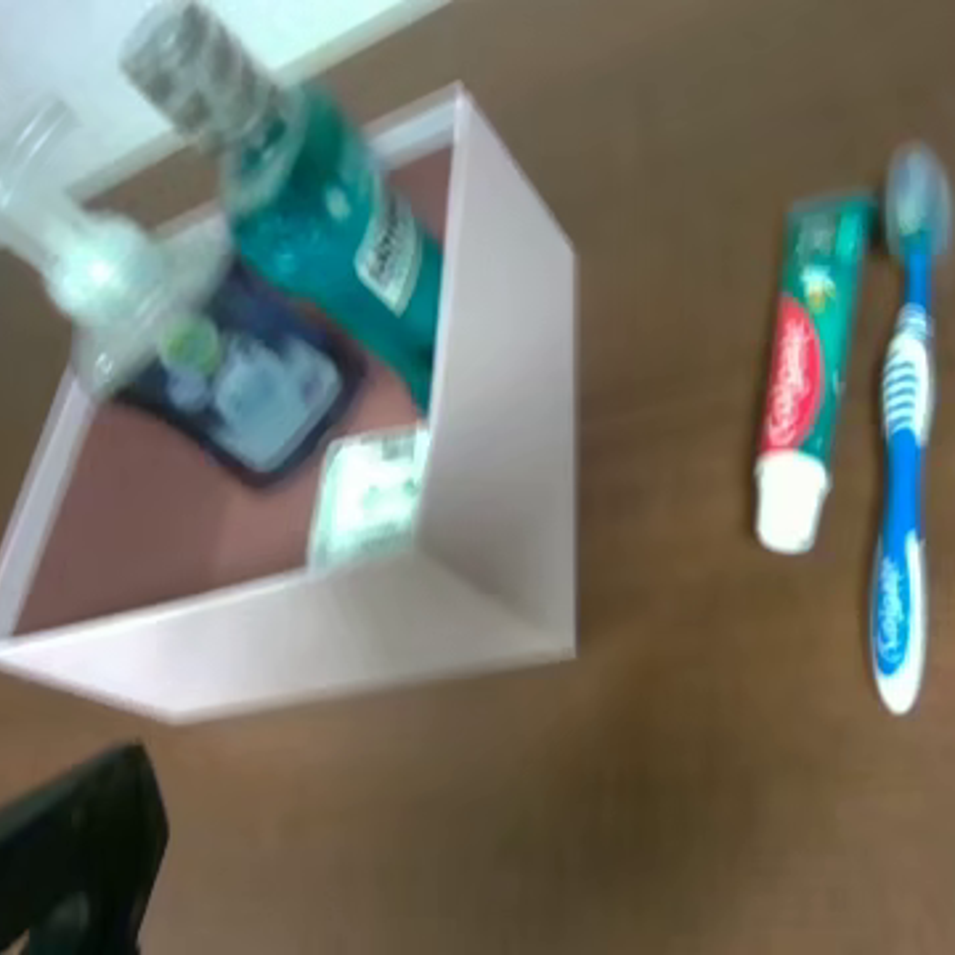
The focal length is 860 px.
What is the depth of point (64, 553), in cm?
33.8
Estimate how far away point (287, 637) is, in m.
0.28
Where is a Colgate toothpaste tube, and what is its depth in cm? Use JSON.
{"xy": [826, 240], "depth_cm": 31.3}
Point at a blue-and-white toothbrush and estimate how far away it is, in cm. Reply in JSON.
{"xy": [919, 194], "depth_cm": 29.3}
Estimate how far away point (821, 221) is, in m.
0.32
